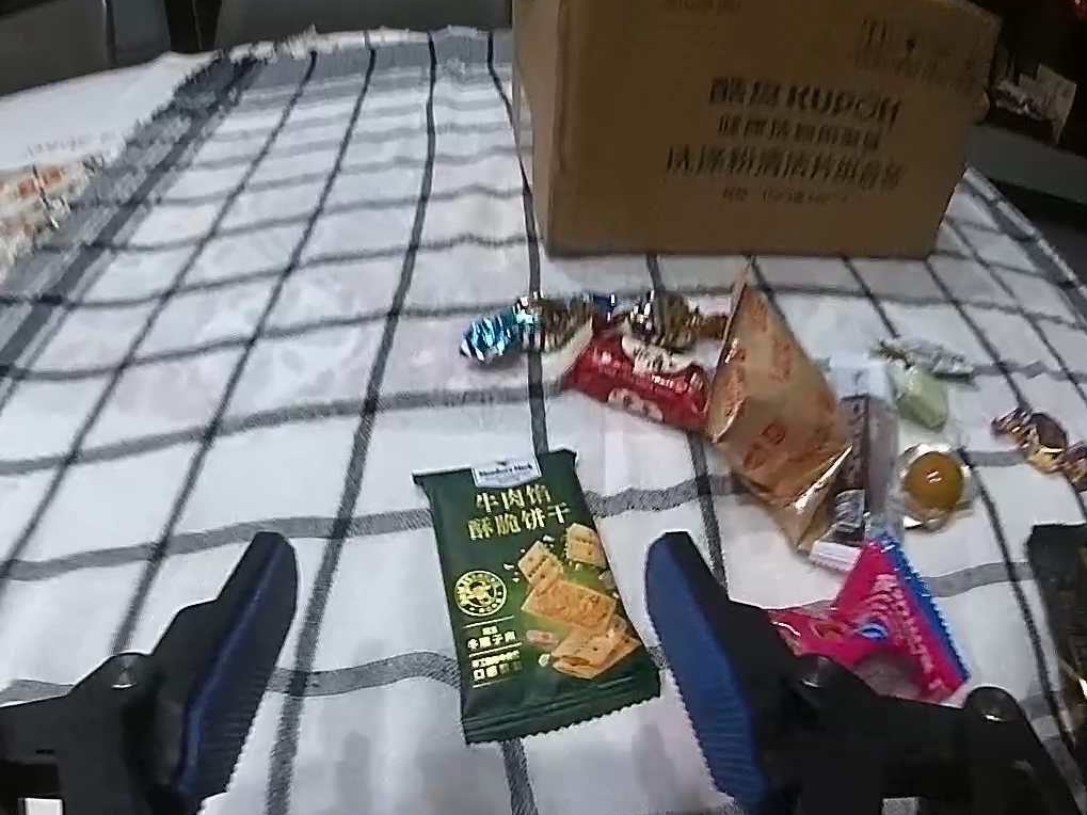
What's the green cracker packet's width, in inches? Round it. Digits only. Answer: 2
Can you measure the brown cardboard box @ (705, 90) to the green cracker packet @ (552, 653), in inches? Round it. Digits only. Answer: 9
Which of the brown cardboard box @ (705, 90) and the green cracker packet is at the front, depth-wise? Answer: green cracker packet
